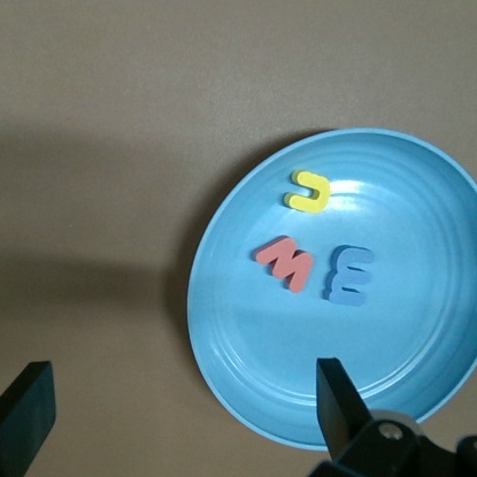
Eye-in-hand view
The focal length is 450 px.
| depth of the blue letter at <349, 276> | 10.8 inches |
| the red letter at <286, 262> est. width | 0.9 inches |
